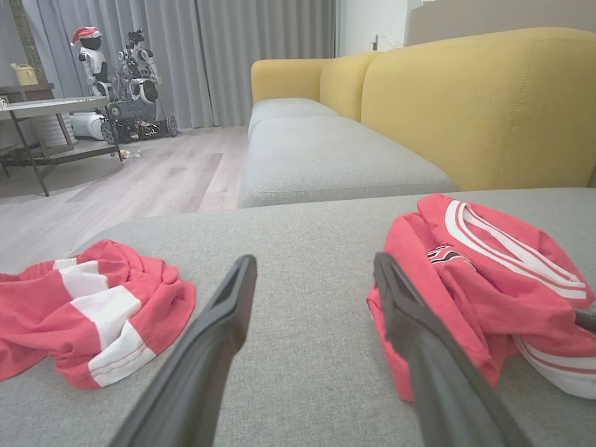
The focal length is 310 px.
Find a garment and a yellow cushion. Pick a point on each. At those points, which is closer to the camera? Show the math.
Garment: at (504, 295), depth ≈ 20.9 cm
Yellow cushion: at (344, 70), depth ≈ 188.6 cm
Compare the depths: 20.9 < 188.6
Closer: garment
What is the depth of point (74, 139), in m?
2.86
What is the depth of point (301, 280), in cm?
33.2
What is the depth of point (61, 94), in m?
3.13
